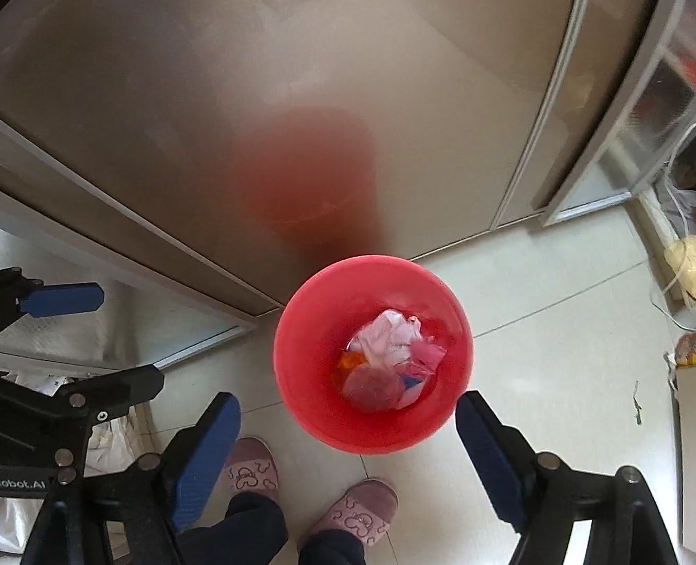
depth at the slippers at [363, 508]: 447 mm.
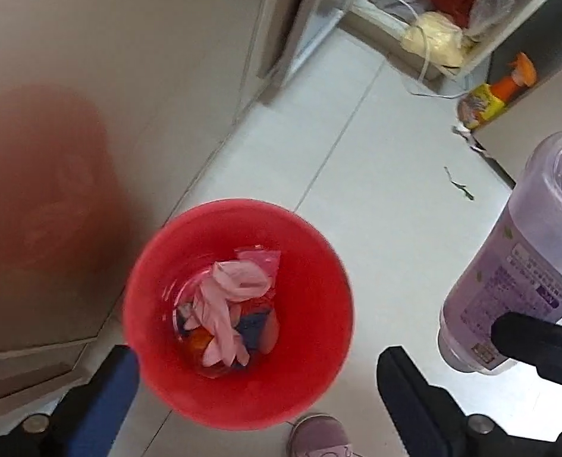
depth at the spot at pixel [432, 395]: 81 mm.
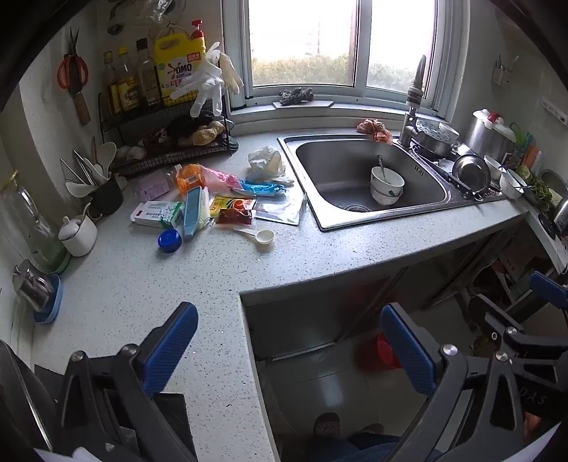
depth at the speckled countertop at [149, 284]: 304 mm.
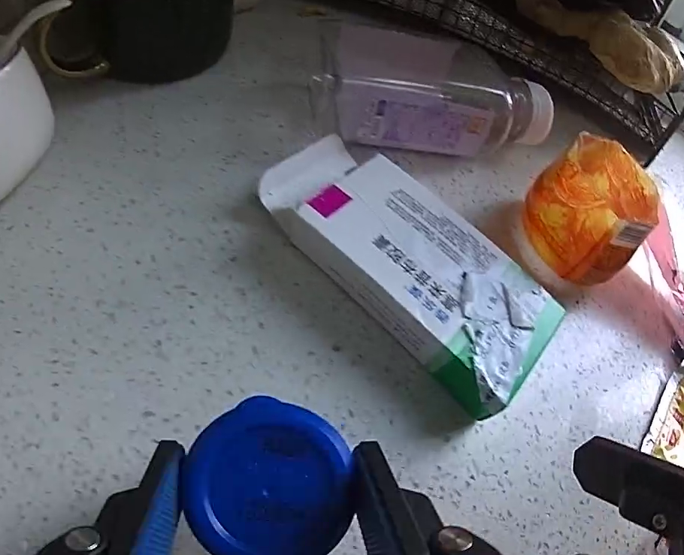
depth at the round blue lid at [265, 484]: 95 mm.
